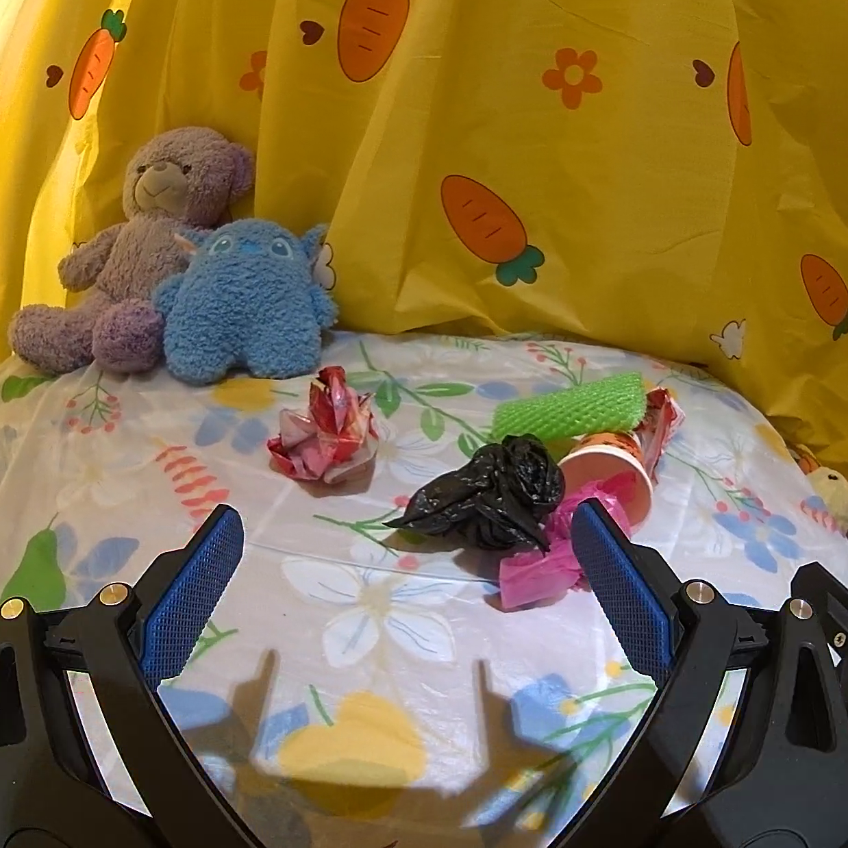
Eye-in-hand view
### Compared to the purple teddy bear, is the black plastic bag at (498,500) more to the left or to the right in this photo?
Right.

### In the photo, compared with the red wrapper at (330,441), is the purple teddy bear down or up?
Up.

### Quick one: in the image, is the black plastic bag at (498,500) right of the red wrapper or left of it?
Right.

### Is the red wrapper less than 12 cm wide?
Yep.

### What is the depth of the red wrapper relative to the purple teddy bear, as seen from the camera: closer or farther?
Closer.

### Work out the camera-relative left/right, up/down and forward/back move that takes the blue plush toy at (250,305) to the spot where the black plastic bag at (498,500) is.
20.2 cm right, then 14.4 cm down, then 16.8 cm back.

